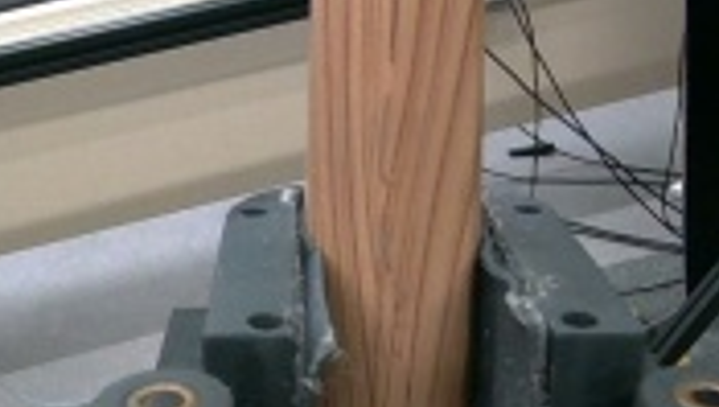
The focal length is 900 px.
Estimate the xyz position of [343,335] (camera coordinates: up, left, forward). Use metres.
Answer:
(-0.014, 0.002, 0.092)

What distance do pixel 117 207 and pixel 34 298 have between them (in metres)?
0.702

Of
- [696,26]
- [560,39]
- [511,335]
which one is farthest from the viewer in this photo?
[560,39]

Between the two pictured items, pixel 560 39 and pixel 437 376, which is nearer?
pixel 437 376

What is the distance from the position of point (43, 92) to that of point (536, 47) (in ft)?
2.928

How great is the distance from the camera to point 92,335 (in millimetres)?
1989

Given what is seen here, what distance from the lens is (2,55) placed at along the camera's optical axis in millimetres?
976

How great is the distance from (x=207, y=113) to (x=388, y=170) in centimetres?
151.2

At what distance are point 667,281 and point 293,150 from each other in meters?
0.814

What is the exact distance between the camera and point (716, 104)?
1423 millimetres

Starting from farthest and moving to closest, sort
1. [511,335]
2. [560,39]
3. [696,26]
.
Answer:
[560,39]
[696,26]
[511,335]

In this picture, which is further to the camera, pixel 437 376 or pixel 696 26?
pixel 696 26

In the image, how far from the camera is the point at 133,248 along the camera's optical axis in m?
2.322

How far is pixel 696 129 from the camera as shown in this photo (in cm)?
144.2

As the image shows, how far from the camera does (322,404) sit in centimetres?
9.5

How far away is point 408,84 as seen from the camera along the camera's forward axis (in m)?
0.086

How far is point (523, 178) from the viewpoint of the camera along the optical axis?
7.379 feet

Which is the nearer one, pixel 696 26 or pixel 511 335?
pixel 511 335

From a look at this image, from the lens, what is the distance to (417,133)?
87 millimetres

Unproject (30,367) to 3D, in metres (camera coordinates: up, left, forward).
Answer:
(-0.356, 0.713, 1.897)

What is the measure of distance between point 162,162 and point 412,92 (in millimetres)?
1545

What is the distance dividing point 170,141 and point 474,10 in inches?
60.22

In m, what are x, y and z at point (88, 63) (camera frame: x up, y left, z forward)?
(0.158, 0.307, 0.991)
